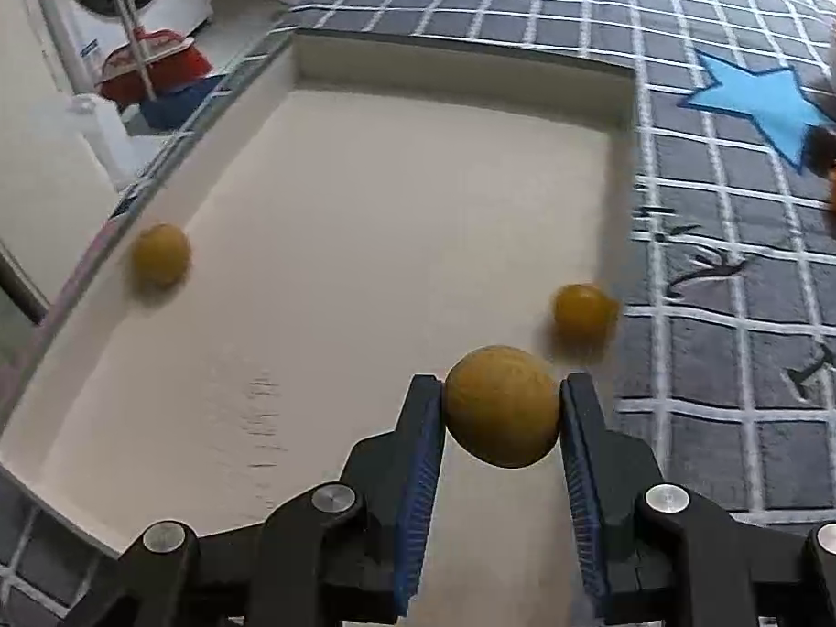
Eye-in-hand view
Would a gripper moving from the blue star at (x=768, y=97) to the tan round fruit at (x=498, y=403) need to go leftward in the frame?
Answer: Yes
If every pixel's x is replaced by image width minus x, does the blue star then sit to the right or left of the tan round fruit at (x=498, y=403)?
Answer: Left
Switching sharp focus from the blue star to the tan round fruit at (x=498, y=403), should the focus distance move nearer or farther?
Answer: Nearer
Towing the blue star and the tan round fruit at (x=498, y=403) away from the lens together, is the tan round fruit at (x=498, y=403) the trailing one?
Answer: Yes
